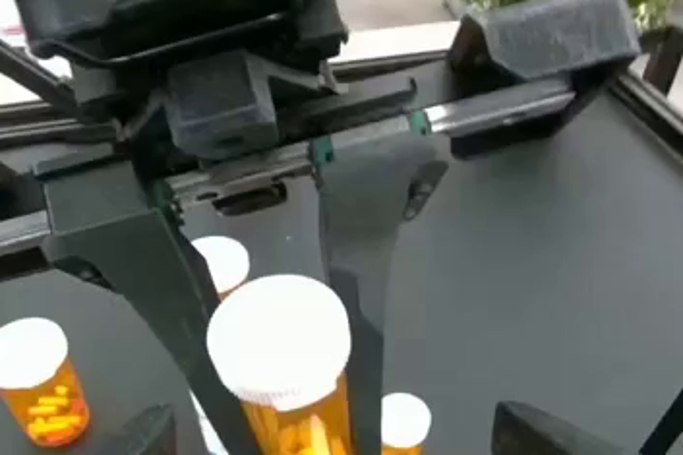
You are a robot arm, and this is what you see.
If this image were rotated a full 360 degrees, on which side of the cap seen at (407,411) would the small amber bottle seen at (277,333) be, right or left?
left
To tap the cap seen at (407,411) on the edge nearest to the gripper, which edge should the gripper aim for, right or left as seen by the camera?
left
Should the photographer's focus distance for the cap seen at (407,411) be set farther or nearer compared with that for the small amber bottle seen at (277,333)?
farther
